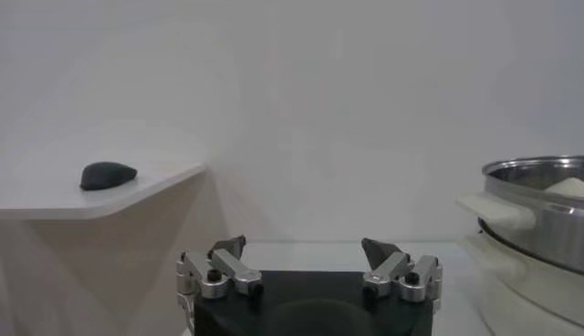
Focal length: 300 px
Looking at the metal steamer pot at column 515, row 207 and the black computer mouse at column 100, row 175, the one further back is the black computer mouse.
